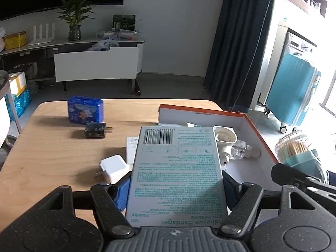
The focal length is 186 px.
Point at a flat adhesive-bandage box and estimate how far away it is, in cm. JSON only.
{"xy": [178, 174], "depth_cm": 13.3}
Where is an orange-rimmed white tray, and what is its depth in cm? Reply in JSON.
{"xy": [248, 123], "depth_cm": 45.6}
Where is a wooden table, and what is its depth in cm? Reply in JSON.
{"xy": [54, 151], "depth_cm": 31.7}
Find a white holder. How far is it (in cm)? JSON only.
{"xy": [225, 136], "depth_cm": 37.1}
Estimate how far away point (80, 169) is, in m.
0.299
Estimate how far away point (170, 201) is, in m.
0.117
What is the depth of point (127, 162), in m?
0.303
